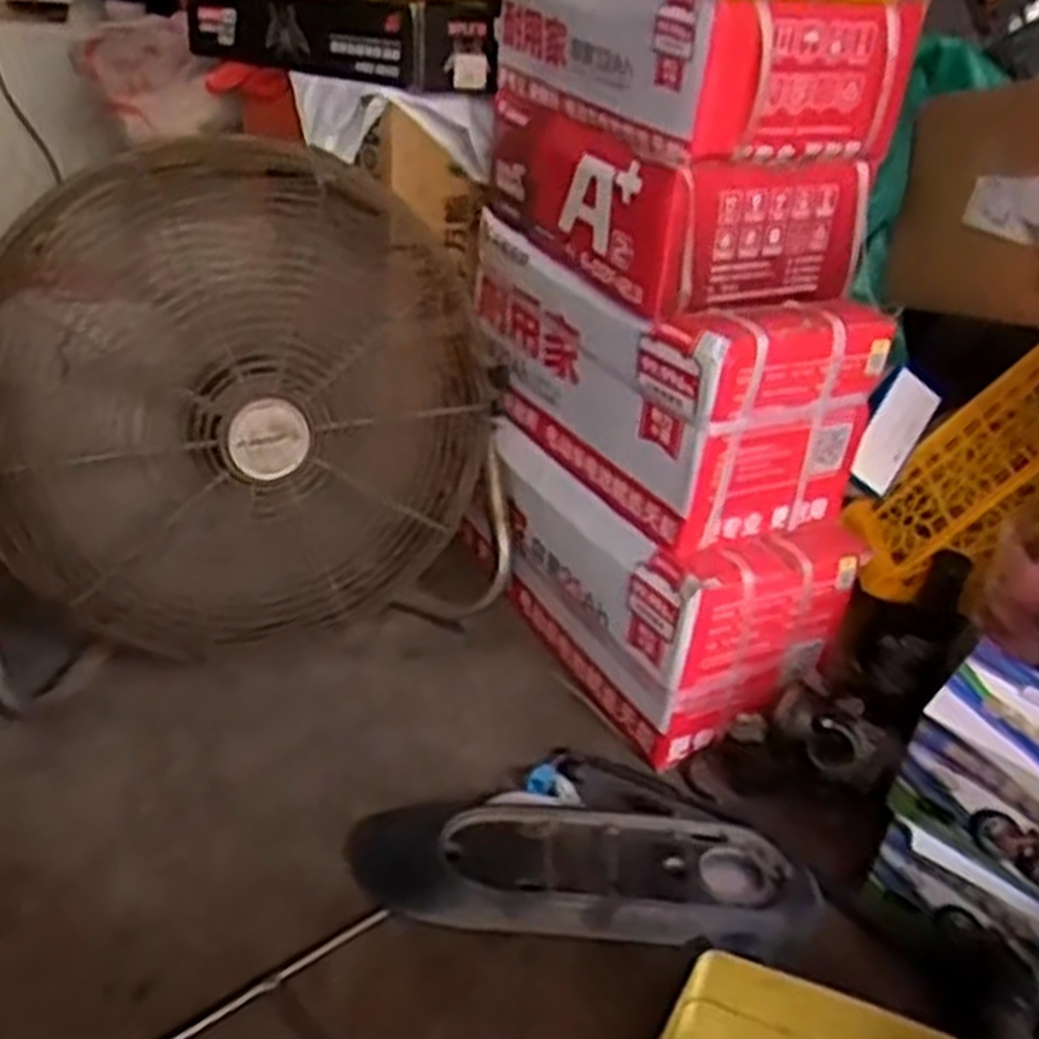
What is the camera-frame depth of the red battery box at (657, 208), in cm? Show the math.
Opposite edges: (490, 191), (858, 259)
Physical size parallel to the image plane ≈ 35.1 cm
Size in pixels = sqrt((858 - 490)^2 + (259 - 191)^2) = 374 px
Focal length ≈ 1080 px
Depth = focal length * physical size / size in pixels = 1080 * 35.1 / 374 = 101.4 cm
